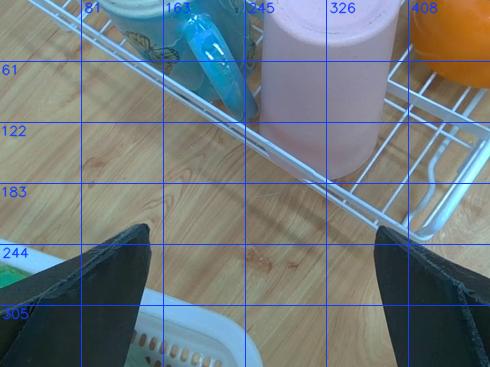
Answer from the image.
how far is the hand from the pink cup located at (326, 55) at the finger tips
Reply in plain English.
The pink cup located at (326, 55) is located 3.5 inches from the end effector's fingertips.
